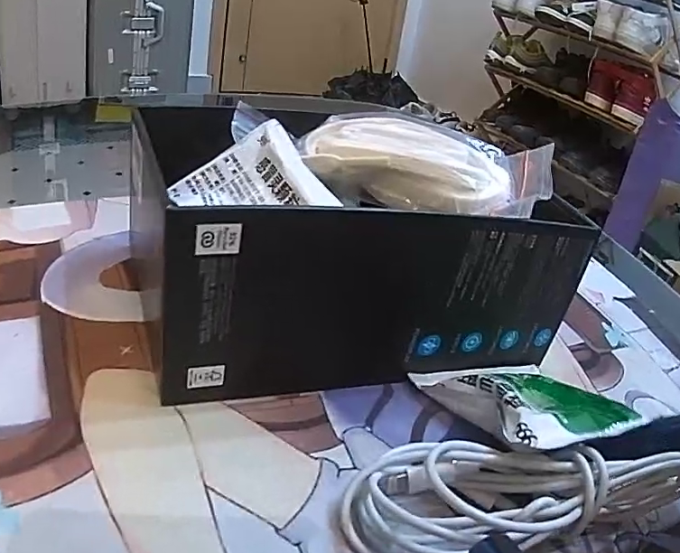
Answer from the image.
(1) What's the range from the camera to the spot at 597,477? Use inches. Round it.
Solution: Maybe 6 inches.
(2) Quick one: depth of the spot at 201,227? Use inches. Round it.
Solution: Somewhere near 6 inches.
(3) Tell me the distance from the viewpoint to the spot at 539,54. Use inches. Round it.
Solution: I'd say 67 inches.
(4) Say which is more distant from the camera: the spot at 384,308 or the spot at 175,482.
Solution: The spot at 384,308 is farther.
(5) Identify whichever of the spot at 410,432 and the spot at 436,529 lies farther from the camera.
Solution: Farther: the spot at 410,432
(6) Give me the direct distance from the spot at 539,54 to the spot at 175,482. Use inches. Round it.
Solution: I'd say 76 inches.
(7) Between the spot at 384,308 and the spot at 410,432, what's the distance? Use inches. Round it.
Solution: 2 inches
